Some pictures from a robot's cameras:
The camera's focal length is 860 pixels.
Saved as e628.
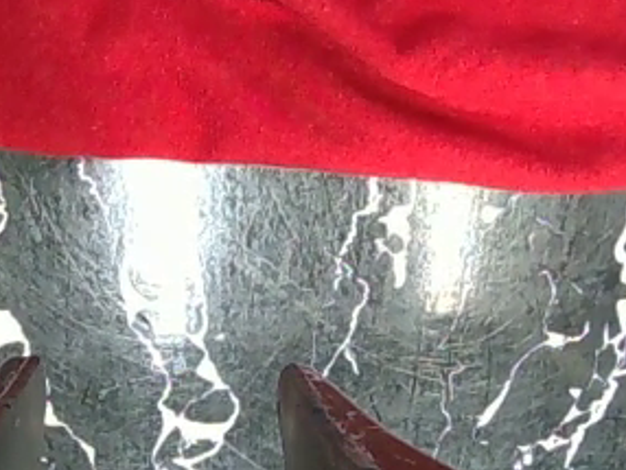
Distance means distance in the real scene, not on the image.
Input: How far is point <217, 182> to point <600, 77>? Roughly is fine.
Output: 11 centimetres.
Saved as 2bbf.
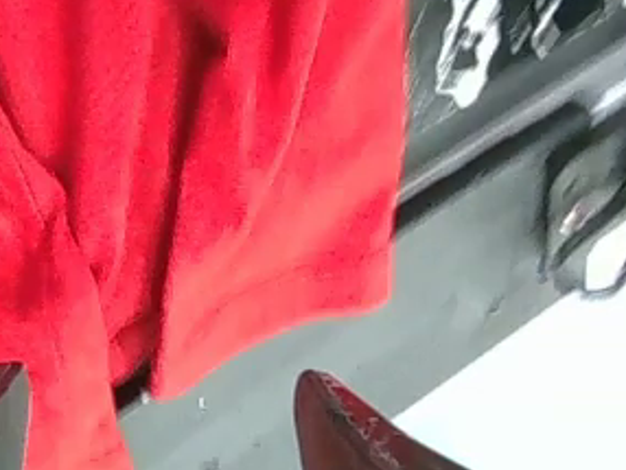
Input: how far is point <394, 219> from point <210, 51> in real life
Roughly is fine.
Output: 12 centimetres.
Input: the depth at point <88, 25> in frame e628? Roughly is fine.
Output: 21 centimetres.
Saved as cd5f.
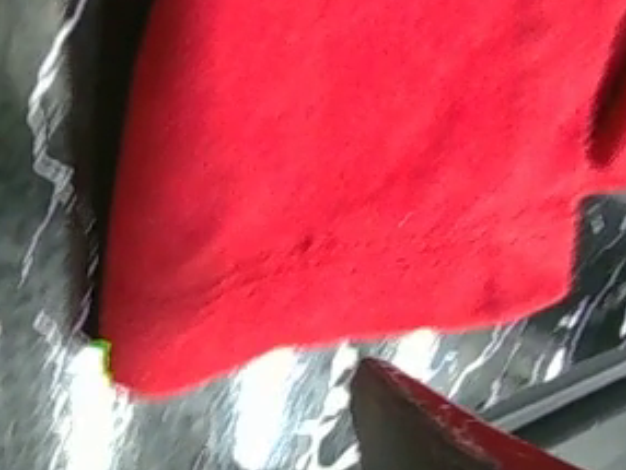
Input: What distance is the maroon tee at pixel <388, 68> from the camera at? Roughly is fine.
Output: 16 centimetres.
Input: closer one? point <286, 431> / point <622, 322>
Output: Point <286, 431>.
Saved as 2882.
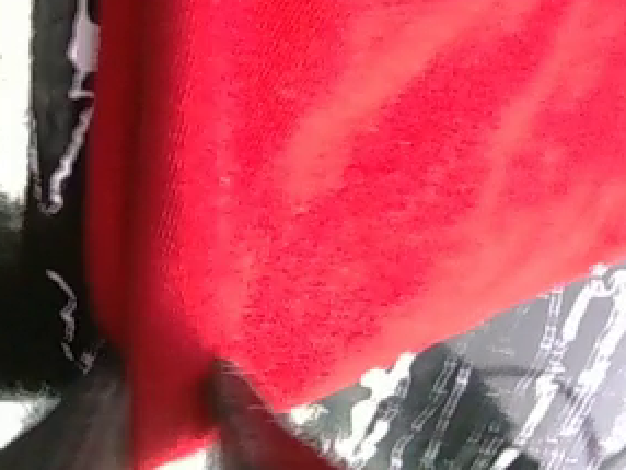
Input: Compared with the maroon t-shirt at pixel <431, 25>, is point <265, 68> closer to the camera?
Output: Yes.
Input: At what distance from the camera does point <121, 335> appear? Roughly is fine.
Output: 13 centimetres.
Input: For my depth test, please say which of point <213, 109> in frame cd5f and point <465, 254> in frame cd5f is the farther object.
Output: Point <465, 254> in frame cd5f.
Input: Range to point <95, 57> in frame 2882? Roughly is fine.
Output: 11 centimetres.
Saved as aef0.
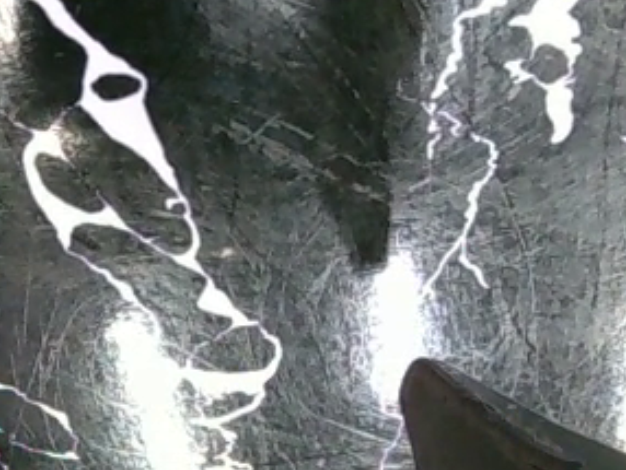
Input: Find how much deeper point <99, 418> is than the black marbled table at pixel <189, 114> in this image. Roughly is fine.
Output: 4 centimetres.
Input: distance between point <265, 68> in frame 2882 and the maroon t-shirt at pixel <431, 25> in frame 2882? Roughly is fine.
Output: 4 centimetres.
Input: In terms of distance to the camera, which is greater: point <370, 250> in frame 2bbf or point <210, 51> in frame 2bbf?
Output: Point <370, 250> in frame 2bbf.
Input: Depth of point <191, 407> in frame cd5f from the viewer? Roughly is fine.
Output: 19 centimetres.
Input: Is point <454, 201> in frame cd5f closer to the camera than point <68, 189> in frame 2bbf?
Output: Yes.
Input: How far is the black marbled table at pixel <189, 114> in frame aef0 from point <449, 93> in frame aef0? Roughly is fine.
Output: 4 centimetres.
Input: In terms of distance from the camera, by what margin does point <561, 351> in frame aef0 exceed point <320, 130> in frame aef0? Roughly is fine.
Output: 4 centimetres.
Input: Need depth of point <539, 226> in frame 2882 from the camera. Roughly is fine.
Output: 21 centimetres.
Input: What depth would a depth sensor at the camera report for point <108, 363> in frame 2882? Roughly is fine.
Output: 14 centimetres.
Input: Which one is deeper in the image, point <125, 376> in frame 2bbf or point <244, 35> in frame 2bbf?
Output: Point <125, 376> in frame 2bbf.
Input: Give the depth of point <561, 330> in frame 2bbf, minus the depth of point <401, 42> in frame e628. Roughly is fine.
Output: 26 centimetres.
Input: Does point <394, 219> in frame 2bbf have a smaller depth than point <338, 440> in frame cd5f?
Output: No.
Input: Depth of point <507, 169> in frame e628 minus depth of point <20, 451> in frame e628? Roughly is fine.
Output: 14 centimetres.
